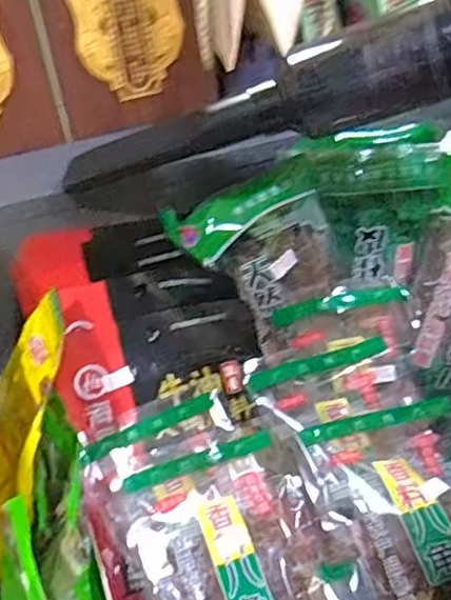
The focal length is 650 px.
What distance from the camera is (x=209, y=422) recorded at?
0.481m

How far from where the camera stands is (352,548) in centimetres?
44.0

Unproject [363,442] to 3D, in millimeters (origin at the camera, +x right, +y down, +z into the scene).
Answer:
(99, 104, 473)

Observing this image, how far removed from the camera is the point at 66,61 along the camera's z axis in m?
0.481

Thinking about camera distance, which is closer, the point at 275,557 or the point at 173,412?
the point at 275,557

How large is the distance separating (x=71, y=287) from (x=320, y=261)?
0.626 feet

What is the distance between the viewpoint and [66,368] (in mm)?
487

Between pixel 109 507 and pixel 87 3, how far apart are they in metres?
0.351

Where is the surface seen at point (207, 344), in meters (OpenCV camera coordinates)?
(-0.014, 0.035, 0.500)

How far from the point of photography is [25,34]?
0.461 metres

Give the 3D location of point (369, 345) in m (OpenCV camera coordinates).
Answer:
(0.106, 0.034, 0.483)

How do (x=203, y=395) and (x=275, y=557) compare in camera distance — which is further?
(x=203, y=395)

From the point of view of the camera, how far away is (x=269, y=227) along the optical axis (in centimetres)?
48.2

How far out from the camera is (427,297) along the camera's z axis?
50.2 cm

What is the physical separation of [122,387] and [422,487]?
22.4cm

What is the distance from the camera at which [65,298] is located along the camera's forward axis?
0.493m

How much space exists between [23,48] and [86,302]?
185mm

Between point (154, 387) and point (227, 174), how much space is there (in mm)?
167

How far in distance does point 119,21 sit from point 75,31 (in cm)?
3.2

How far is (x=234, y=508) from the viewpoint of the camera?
437mm
